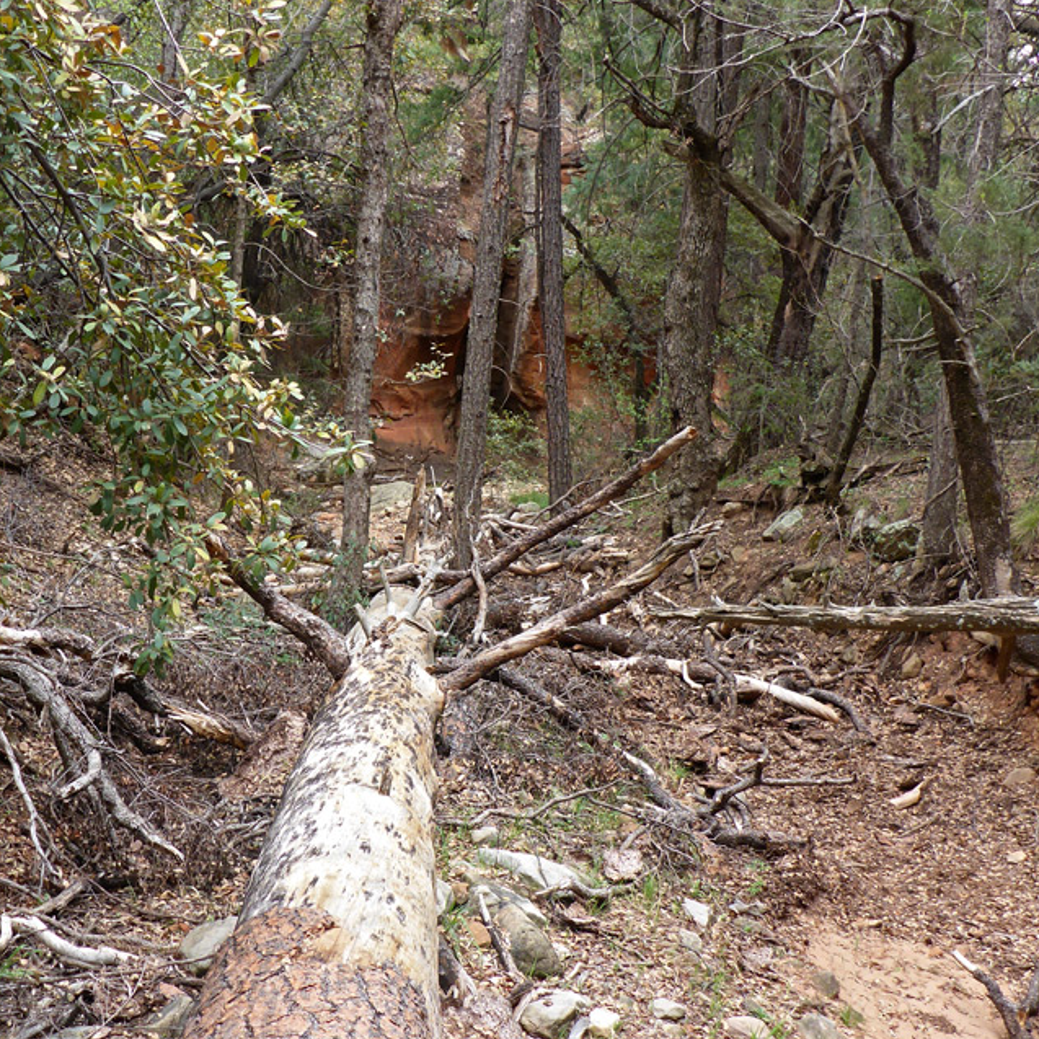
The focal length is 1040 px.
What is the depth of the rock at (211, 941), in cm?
356.1
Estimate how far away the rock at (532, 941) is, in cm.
406.6
